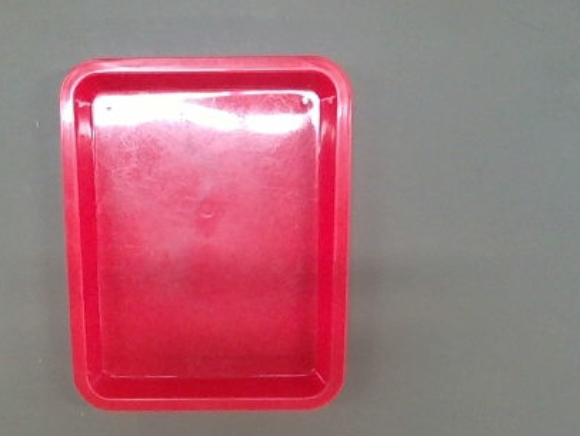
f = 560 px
The width of the tray at (206, 166) is 10.3 in.
In camera coordinates, the tray at (206, 166) has a depth of 21.0 in.
